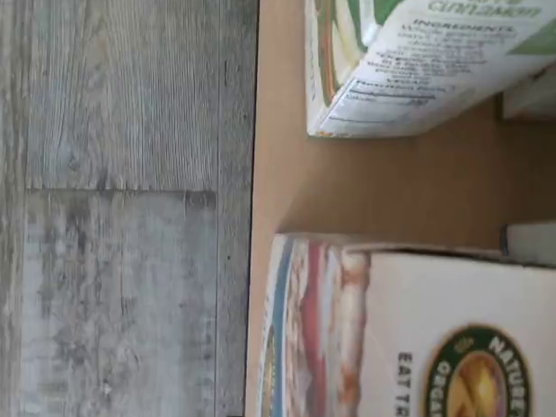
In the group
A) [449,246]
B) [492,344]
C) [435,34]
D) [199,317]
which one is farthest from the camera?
[199,317]

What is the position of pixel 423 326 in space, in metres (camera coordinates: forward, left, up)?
(0.103, -0.028, -0.023)

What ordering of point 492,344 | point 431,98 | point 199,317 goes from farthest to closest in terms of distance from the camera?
point 199,317
point 431,98
point 492,344

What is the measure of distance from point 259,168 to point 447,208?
0.11 m

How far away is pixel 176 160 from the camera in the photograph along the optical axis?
387 millimetres

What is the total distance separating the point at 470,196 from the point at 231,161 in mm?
165

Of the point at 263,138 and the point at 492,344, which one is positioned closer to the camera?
the point at 492,344

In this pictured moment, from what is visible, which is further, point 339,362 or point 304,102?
point 304,102

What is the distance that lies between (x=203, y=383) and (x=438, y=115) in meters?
0.25

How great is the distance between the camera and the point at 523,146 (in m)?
0.31

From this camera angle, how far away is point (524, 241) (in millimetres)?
285

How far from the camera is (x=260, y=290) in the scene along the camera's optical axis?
30.2 centimetres

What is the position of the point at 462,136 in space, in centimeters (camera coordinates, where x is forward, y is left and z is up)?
(31.2, -10.6, 4.2)

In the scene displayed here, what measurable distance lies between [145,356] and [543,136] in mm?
293

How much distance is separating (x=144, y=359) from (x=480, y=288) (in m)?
0.32

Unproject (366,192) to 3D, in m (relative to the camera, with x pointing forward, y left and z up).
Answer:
(0.308, -0.051, 0.009)

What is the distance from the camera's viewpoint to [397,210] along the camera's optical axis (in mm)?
308

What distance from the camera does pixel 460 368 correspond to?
0.10 meters

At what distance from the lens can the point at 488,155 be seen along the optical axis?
0.31m

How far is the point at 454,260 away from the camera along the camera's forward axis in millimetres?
105

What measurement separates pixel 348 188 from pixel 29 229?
0.23 meters

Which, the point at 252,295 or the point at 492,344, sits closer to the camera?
the point at 492,344

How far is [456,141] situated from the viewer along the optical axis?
0.31 m
